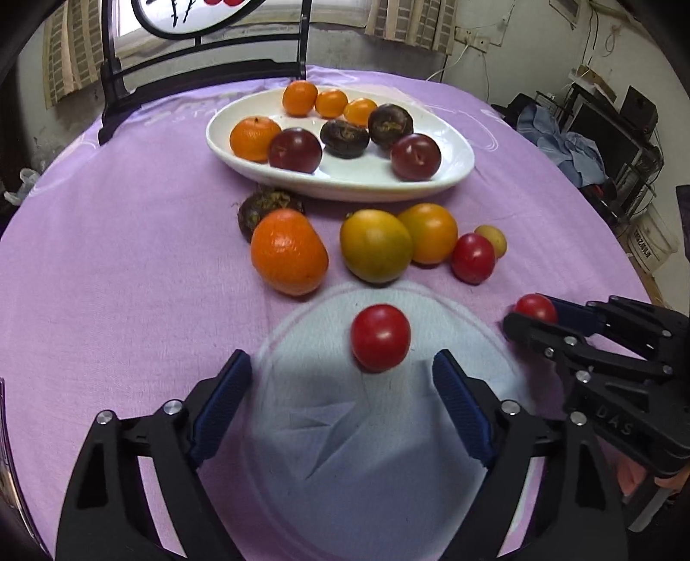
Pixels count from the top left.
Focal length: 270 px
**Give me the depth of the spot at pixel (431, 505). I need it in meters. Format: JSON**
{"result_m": 0.085}

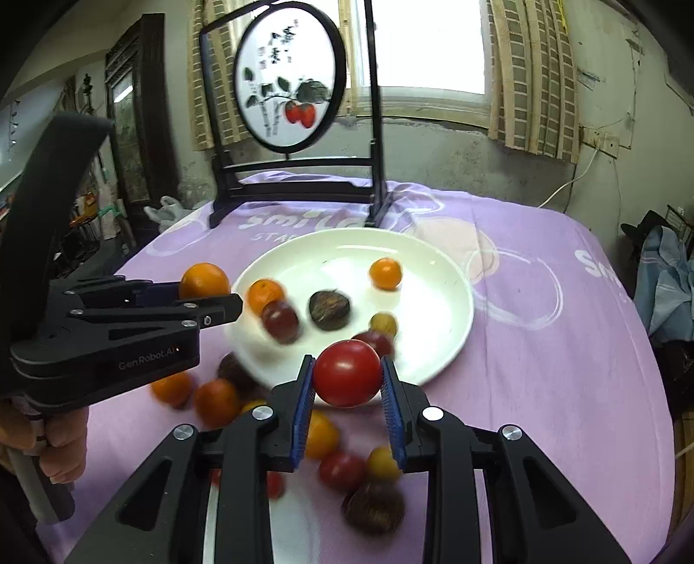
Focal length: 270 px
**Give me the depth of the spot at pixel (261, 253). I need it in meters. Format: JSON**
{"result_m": 0.384}

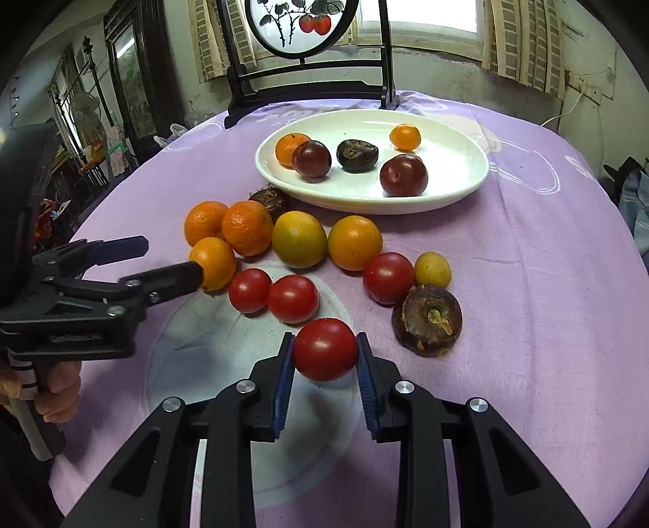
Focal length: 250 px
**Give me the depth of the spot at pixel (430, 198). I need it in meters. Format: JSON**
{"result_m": 0.160}

